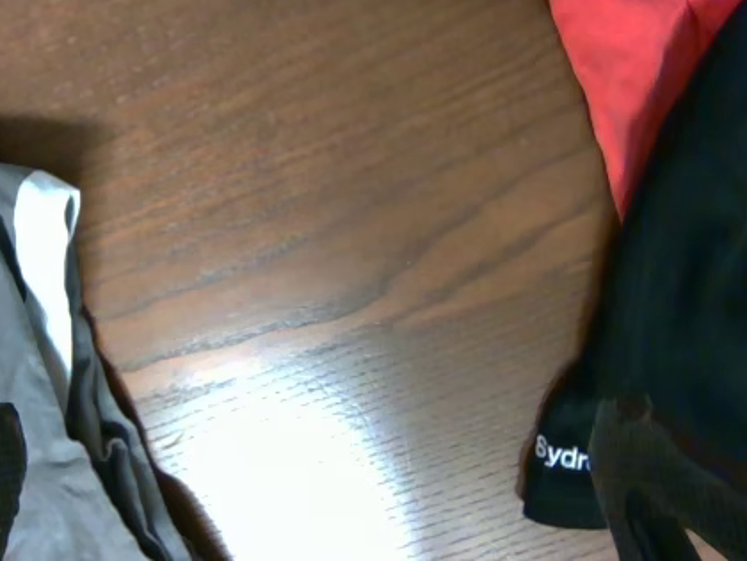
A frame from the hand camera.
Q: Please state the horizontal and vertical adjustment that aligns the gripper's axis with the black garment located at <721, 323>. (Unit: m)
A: To center the black garment located at <721, 323> on the tool axis, the gripper moves 0.174m to the right and 0.060m down.
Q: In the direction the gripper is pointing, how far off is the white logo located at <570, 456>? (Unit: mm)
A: 119mm.
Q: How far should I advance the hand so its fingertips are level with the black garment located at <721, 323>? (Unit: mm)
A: Something like 132mm.
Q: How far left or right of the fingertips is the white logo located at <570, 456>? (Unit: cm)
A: Roughly 11.7cm to the right.
